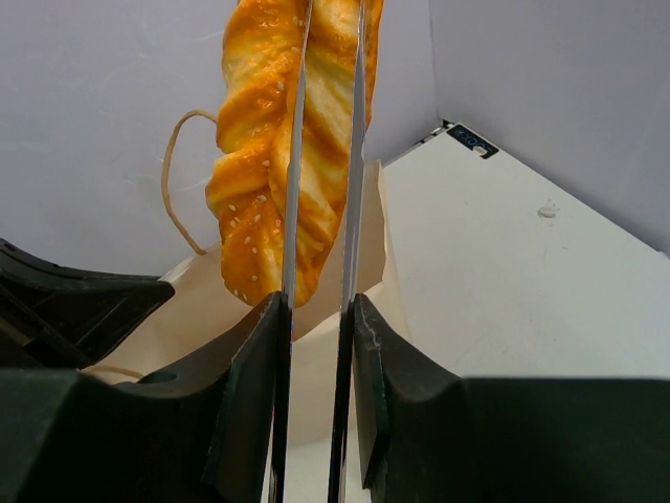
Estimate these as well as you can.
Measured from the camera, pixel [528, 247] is 60 centimetres away.
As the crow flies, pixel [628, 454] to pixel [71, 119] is 63 centimetres.
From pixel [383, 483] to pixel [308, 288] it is 15 centimetres.
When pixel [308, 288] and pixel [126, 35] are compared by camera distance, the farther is pixel [126, 35].
